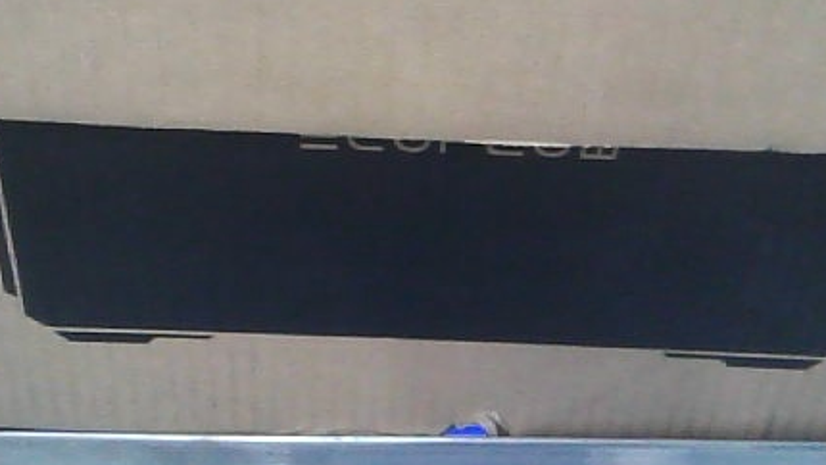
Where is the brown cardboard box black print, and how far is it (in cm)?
(58, 129), 24.6 cm
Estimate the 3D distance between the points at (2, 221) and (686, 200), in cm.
18.7
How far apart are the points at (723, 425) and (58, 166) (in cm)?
21.5
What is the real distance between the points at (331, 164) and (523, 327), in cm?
7.7
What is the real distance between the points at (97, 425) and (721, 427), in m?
0.198
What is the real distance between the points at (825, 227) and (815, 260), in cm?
1.1
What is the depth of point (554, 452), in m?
0.299
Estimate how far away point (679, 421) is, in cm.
29.7
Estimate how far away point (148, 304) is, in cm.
27.5
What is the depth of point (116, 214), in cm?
25.9
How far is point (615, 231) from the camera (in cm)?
26.1
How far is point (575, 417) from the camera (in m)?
0.297
